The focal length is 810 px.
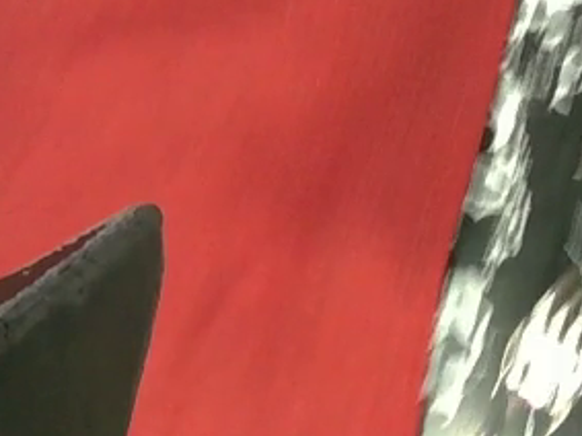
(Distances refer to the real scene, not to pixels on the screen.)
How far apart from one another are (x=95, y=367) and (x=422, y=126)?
20.0 cm

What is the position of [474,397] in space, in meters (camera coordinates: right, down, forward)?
(0.068, 0.066, 0.298)

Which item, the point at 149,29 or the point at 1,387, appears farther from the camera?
the point at 149,29

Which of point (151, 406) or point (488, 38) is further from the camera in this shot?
point (151, 406)

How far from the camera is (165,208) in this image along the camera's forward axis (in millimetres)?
332

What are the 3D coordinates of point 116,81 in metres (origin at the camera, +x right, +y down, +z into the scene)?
(-0.071, -0.057, 0.338)

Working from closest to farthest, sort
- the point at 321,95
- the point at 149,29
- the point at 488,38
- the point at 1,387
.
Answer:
the point at 1,387
the point at 488,38
the point at 321,95
the point at 149,29

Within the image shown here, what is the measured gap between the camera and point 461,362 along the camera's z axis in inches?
11.77

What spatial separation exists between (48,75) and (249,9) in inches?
3.59

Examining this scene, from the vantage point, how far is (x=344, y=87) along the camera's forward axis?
12.19 inches

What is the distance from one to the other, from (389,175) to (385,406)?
0.281 ft

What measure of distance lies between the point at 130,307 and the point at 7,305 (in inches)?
1.42

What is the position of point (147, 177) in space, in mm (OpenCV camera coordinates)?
(-57, -17, 334)

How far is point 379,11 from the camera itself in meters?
0.305

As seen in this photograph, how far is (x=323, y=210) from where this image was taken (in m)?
0.312

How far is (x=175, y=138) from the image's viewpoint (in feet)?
1.084

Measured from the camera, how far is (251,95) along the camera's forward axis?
12.63 inches

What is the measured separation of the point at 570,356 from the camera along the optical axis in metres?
0.286

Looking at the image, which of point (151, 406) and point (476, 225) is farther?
point (151, 406)

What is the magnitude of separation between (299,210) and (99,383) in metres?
0.192

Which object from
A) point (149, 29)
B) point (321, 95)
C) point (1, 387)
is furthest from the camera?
point (149, 29)

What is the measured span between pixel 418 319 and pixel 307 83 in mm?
100

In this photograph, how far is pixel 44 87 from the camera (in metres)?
0.347
